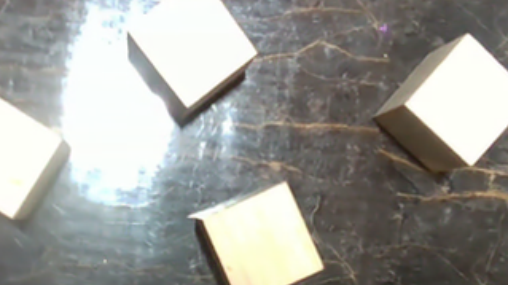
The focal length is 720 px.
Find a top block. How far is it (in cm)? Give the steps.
Position in the image: (187, 35)
Edge pixels: (160, 3), (223, 87)
Span in pixels = √((223 - 160)² + (87 - 3)²) = 105 px
Physical span ≈ 5.3 cm
Distance from the camera = focal length × physical span / span in pixels = 720 × 5.3 / 105 = 36.3 cm
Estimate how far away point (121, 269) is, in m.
0.417
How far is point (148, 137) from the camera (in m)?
0.416
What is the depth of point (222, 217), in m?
0.371
